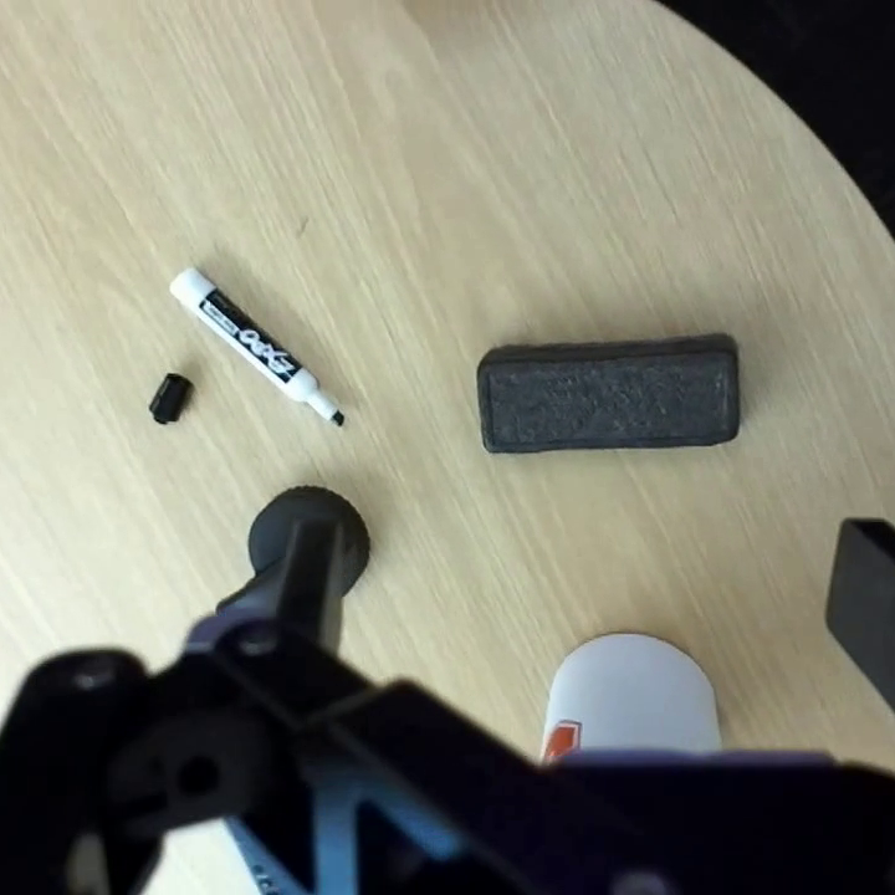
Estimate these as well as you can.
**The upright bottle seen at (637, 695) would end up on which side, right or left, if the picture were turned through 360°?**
right

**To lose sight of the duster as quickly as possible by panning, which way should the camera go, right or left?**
left

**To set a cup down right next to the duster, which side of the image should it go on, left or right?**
right

